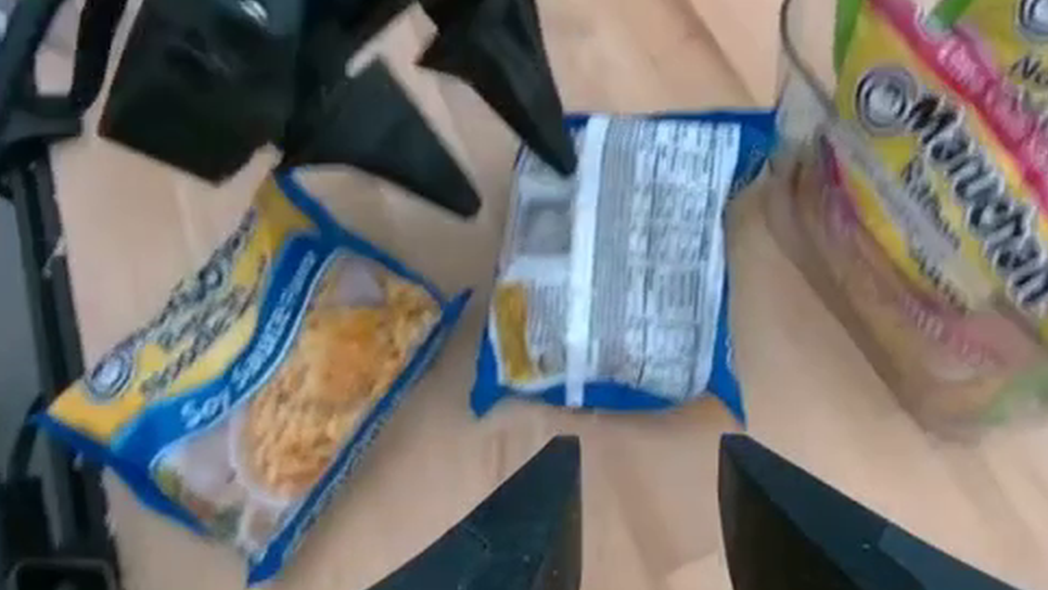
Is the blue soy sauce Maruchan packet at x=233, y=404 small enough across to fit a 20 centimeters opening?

yes

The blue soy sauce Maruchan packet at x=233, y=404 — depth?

25.9 centimeters

